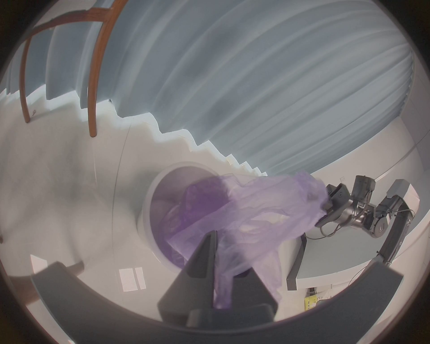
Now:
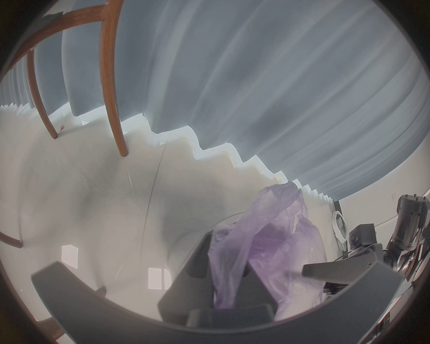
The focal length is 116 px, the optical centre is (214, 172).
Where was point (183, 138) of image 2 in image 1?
[145, 123]
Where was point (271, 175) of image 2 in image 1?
[223, 158]
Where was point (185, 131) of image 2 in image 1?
[146, 117]
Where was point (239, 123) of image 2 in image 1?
[193, 111]
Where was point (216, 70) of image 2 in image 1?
[177, 67]
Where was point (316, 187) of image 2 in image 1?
[265, 170]
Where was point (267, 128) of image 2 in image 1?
[217, 116]
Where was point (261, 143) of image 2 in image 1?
[212, 128]
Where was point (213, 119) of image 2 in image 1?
[171, 107]
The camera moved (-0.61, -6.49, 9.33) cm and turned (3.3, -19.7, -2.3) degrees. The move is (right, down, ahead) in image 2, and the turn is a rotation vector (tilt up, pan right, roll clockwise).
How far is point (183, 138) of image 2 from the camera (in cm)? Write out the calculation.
In image 1: (145, 123)
Lens distortion: too large to triangulate
Estimated depth ≈ 48.8 cm
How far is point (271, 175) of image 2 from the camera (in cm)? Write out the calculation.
In image 1: (223, 158)
Lens distortion: small
Corrected for the turn = (223, 158) rotated by (-3.3, 19.7, 2.3) degrees = (266, 165)
Parallax in y = 165 − 175 = -10 px
Pixels from centre = 165 − 172 = -7 px
Depth = (focal length × move down − pixels from centre × move ahead) ÷ parallax = (116 × (-6.49) − (-7) × 9.33) ÷ (-10) = (-752.84 − (-65.31)) ÷ (-10) = -687.53 ÷ (-10) = 68.8 cm
